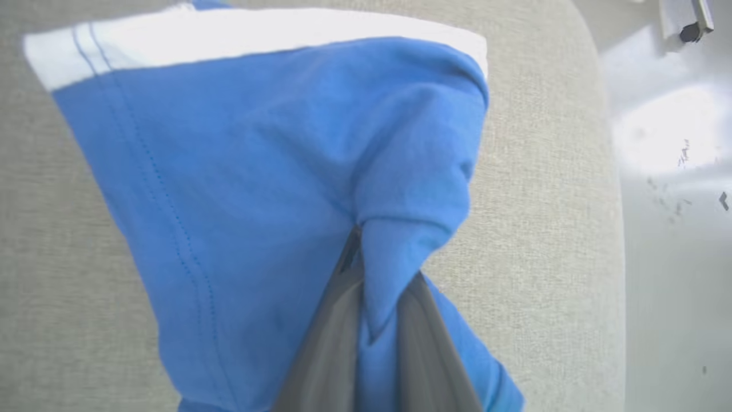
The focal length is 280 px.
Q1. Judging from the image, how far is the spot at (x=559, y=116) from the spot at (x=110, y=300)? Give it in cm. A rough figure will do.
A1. around 31 centimeters

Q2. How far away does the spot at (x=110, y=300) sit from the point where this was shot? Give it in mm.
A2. around 129 millimeters

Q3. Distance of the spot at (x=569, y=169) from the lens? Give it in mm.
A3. around 218 millimeters

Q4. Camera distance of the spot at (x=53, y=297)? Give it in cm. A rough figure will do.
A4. around 12 centimeters

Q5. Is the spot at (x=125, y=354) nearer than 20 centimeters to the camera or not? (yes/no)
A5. yes

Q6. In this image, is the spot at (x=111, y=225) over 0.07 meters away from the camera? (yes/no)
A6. yes

